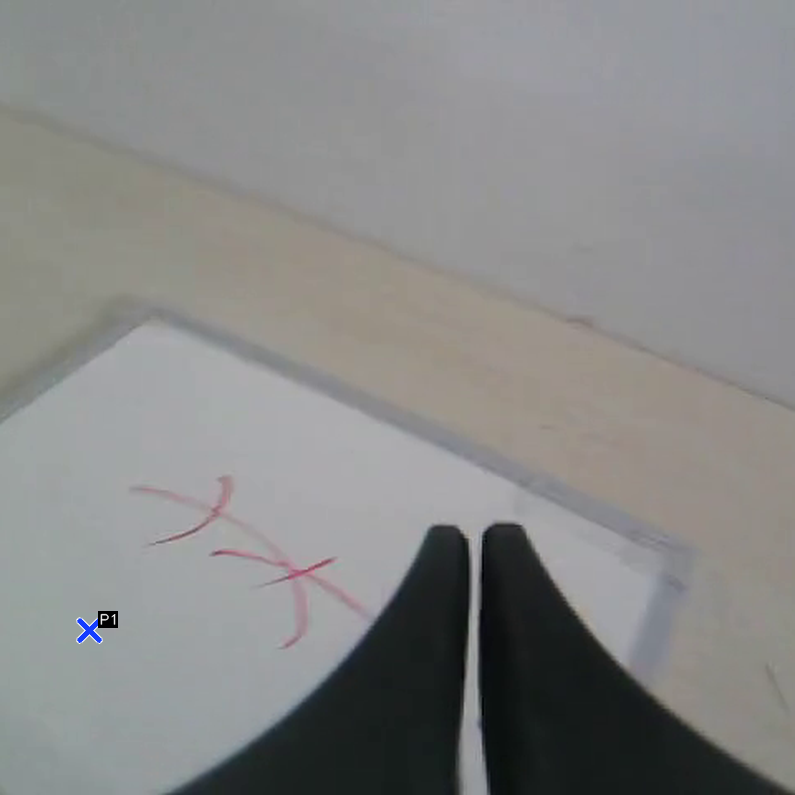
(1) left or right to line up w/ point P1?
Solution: I'm going with left.
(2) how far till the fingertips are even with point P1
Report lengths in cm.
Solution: About 23.3 cm.
